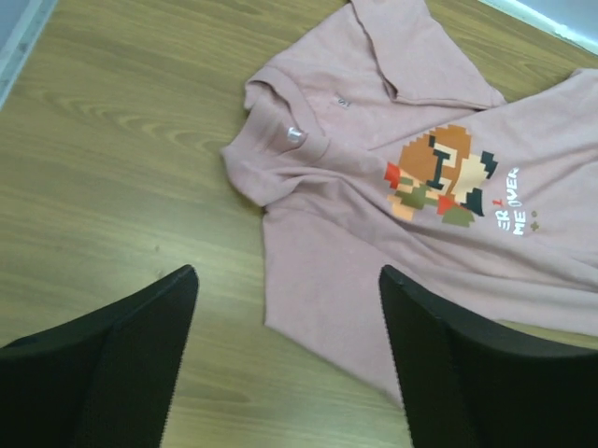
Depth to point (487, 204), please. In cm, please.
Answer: 40.7cm
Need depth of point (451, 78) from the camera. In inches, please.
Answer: 16.1in
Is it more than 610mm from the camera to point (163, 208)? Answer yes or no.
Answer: no
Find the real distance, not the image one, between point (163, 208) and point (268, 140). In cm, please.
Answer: 11.2cm
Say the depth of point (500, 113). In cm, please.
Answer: 40.3cm
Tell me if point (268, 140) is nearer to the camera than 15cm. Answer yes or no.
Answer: no
